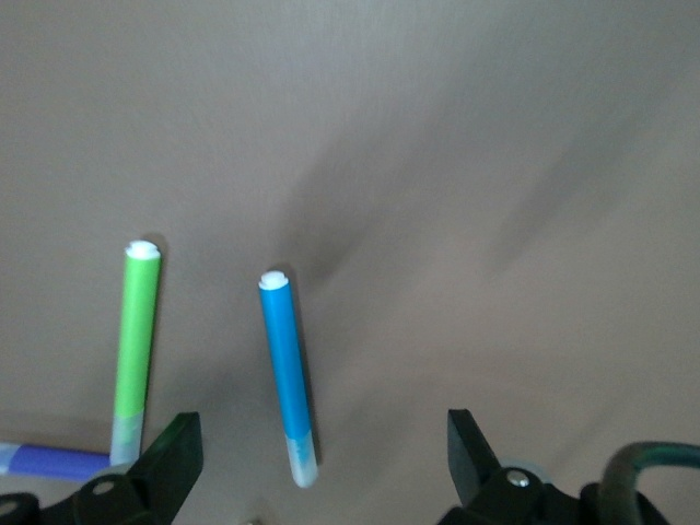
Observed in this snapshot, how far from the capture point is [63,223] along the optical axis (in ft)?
0.664

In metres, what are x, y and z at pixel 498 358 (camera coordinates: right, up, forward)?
(0.083, -0.054, 0.241)

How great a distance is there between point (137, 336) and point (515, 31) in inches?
9.20

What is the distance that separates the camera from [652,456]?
0.132 m

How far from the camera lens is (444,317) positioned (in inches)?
9.12

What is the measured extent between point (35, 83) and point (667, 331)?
13.78 inches

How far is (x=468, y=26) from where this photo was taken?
0.191 meters

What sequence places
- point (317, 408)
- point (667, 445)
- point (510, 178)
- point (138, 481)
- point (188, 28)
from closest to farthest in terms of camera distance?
point (138, 481) → point (667, 445) → point (188, 28) → point (510, 178) → point (317, 408)

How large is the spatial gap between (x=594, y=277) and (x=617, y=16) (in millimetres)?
128

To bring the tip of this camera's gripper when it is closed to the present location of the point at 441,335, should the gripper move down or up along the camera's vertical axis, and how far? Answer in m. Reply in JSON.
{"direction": "up", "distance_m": 0.020}

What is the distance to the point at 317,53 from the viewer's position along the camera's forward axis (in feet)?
0.621

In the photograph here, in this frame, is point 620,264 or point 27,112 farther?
point 620,264

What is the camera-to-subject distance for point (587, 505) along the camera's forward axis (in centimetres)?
9.6

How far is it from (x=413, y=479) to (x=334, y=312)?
12.4cm

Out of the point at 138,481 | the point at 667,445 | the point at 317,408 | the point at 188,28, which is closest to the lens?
the point at 138,481

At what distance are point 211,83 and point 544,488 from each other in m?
0.196

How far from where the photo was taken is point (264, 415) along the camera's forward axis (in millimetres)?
241

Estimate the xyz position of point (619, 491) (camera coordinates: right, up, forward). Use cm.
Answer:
(6.0, -5.1, 9.5)

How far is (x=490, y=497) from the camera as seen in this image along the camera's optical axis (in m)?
0.098

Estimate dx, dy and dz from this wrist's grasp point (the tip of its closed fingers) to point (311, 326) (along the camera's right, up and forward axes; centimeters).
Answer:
(-1.1, 2.6, 6.3)

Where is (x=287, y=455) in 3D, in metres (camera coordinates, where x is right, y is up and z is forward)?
(-0.039, -0.113, 0.250)

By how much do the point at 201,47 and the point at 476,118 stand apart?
0.426ft

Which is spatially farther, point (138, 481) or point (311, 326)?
point (311, 326)

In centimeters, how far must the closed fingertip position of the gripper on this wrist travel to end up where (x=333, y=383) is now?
7.5

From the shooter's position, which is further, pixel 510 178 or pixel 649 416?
pixel 649 416

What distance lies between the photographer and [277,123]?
0.197 m

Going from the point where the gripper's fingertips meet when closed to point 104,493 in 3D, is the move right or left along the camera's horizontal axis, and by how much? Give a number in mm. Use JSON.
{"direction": "left", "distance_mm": 49}
